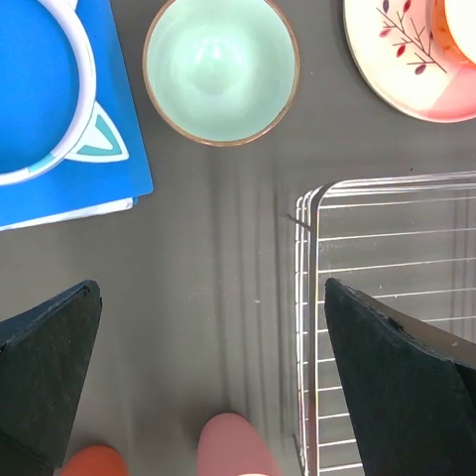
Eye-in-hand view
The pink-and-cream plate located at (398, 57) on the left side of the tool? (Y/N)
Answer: N
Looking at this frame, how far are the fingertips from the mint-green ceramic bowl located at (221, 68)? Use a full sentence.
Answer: The gap from the gripper tips to the mint-green ceramic bowl is around 0.248 m.
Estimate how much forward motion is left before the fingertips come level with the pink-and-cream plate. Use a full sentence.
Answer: Ignoring sideways offset, the pink-and-cream plate is ahead of the fingertips along the gripper's pointing direction by 0.284 m.
